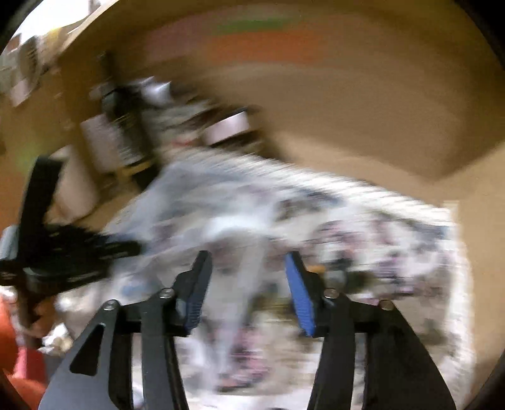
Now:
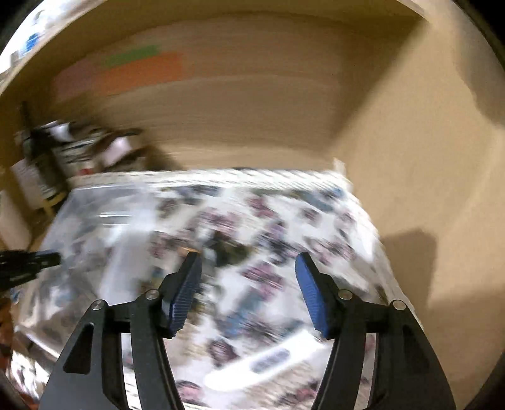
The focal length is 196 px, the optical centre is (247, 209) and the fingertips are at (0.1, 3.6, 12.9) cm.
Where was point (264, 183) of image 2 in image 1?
[384, 204]
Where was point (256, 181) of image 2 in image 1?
[377, 200]
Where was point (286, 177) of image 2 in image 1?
[404, 203]
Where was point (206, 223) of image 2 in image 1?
[329, 238]
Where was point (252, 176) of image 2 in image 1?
[373, 194]
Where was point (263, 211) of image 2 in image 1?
[382, 236]
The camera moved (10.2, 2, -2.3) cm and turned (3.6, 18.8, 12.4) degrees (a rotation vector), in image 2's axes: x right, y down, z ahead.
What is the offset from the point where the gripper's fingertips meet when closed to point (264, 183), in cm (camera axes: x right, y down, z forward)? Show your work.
In image 1: (384, 204)
Lens distortion: too large to triangulate
Estimated depth ≈ 36.3 cm
Right of the camera = (x − centre x) × depth / focal length = (264 − 247) × 36.3 / 196 = 3.1 cm
Down from the camera = (y − centre y) × depth / focal length = (183 − 209) × 36.3 / 196 = -4.8 cm
Offset = (right, down, depth) − fingertips = (3.1, -4.8, 36.3) − (0.1, 3.6, 12.9) = (3.0, -8.4, 23.4) cm
Would the fingertips close on that exact spot? no
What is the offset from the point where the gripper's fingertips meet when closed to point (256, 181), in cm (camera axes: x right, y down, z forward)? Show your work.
In image 1: (377, 200)
Lens distortion: too large to triangulate
Estimated depth ≈ 36.3 cm
Right of the camera = (x − centre x) × depth / focal length = (256 − 247) × 36.3 / 196 = 1.7 cm
Down from the camera = (y − centre y) × depth / focal length = (181 − 209) × 36.3 / 196 = -5.2 cm
Offset = (right, down, depth) − fingertips = (1.7, -5.2, 36.3) − (0.1, 3.6, 12.9) = (1.6, -8.8, 23.4) cm
Would the fingertips close on that exact spot? no
